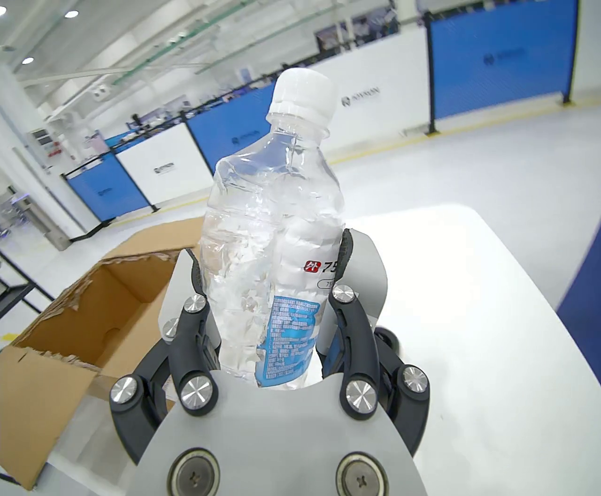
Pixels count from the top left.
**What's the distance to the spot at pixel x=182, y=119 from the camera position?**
2912 millimetres or so.

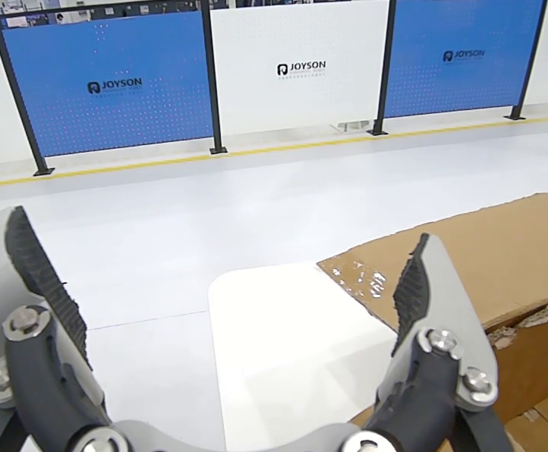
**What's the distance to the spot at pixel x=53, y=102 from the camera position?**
2418 millimetres or so.

